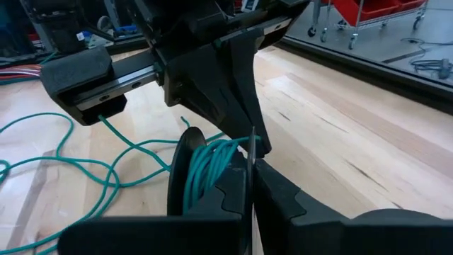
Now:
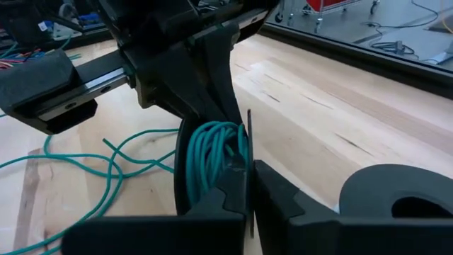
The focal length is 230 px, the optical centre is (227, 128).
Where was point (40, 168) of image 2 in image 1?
[49, 170]
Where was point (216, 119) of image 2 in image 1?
moved
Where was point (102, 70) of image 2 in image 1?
moved
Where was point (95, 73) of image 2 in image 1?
moved
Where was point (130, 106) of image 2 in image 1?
[142, 115]
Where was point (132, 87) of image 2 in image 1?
moved
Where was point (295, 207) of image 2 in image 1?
on the gripper
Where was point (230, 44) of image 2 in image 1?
moved
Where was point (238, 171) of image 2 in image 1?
on the gripper
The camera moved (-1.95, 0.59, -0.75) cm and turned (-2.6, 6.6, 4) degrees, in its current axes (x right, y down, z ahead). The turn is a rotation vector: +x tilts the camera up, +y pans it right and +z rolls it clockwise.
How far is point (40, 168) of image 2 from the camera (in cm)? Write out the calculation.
Match in image 1: (49, 170)
Lens distortion: small
Without the rotation = (49, 170) rotated by (2.6, -6.6, -4) degrees = (8, 177)
Shift in x = 8 - 40 = -32 px
Pixels from centre = 8 - 227 = -219 px
Depth = (focal length * move right - pixels from centre * move ahead) / shift = (230 * (-1.95) - (-219) * (-0.75)) / (-32) = (-448.5 - 164.25) / (-32) = -612.75 / (-32) = 19.1 cm
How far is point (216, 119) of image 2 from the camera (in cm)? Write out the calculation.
Match in image 1: it moved, so can't triangulate
Depth: about 14.5 cm
